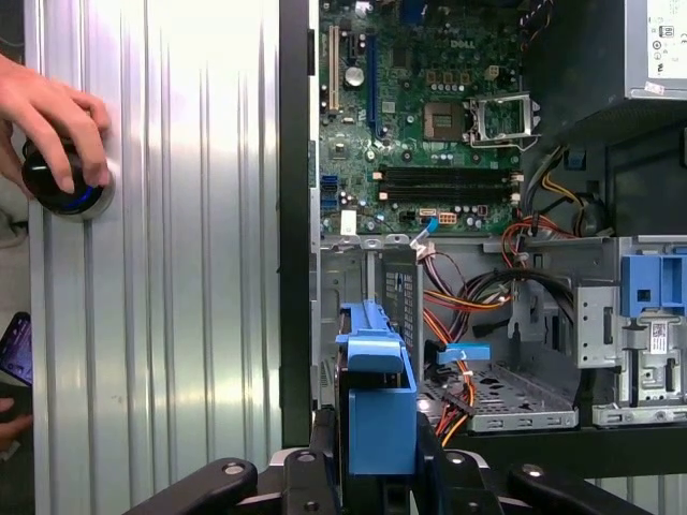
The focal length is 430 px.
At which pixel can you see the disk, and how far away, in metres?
(376, 397), 0.126 metres

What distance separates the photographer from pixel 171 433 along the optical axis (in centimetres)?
44.2

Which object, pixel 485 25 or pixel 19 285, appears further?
pixel 19 285

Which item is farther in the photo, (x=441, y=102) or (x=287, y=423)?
(x=441, y=102)

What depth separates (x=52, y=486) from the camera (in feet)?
1.401

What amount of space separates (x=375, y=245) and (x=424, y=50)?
0.869ft

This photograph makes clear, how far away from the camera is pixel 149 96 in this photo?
17.20 inches

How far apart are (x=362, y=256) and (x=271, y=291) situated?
103mm

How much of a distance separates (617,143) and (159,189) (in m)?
0.492

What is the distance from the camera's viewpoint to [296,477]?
100mm

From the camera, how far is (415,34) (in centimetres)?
44.5

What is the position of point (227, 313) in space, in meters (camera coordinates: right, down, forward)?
(-0.123, 0.053, 0.447)

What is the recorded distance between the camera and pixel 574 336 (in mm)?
316

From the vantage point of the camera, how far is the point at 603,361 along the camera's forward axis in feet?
1.028

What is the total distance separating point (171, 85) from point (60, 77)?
0.109 m

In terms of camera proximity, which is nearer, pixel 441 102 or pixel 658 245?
pixel 658 245

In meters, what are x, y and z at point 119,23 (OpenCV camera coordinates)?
(-0.231, -0.248, 0.433)

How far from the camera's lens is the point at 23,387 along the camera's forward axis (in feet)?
1.880
